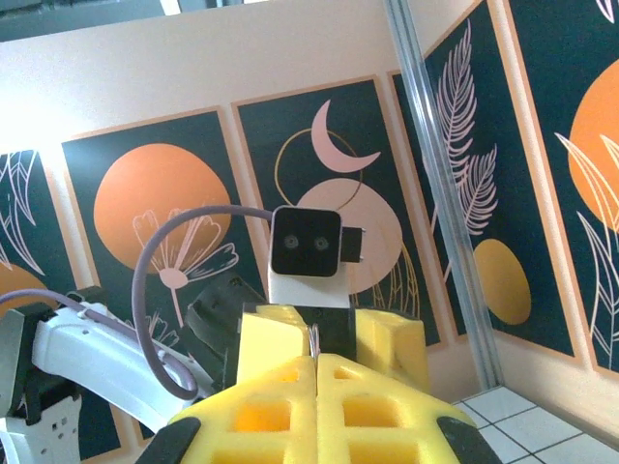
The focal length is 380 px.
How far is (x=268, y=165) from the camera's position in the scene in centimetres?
80.4

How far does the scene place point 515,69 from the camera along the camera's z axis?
590 mm

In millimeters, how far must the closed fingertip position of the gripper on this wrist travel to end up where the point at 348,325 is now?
120

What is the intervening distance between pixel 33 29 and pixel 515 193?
2.69m

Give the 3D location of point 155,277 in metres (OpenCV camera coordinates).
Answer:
(-0.309, 0.084, 0.763)

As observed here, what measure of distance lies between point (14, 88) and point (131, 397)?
70.5 centimetres

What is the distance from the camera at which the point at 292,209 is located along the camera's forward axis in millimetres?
229

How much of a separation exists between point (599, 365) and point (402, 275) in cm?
37.5

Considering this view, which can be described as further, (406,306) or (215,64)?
(406,306)

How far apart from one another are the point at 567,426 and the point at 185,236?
76.8 centimetres

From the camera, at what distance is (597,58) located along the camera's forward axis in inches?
18.36

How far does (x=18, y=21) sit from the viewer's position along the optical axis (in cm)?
215.8

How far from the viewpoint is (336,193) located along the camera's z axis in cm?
82.9

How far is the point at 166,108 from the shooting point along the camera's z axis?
0.77 metres

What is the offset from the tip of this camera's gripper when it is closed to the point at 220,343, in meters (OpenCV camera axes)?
(-0.069, 0.046, 0.192)

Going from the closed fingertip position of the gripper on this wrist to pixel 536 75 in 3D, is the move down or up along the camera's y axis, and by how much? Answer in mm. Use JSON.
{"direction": "up", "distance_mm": 271}

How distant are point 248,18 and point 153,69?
0.731 feet

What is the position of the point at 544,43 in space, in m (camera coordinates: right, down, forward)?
(0.330, -0.270, 0.532)

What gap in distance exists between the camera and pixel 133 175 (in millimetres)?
757

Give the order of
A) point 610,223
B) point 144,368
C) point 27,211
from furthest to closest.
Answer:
point 27,211 > point 610,223 > point 144,368

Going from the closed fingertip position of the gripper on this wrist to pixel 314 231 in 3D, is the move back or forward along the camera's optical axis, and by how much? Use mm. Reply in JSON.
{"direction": "forward", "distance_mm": 138}

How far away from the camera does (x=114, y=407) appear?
0.75 m

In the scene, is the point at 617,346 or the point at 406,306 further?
the point at 406,306

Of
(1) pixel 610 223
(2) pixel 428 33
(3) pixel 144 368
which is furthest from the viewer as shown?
(2) pixel 428 33

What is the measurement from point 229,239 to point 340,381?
0.73 meters

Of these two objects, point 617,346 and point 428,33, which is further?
point 428,33

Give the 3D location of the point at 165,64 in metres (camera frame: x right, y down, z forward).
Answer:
(-0.290, -0.347, 0.766)
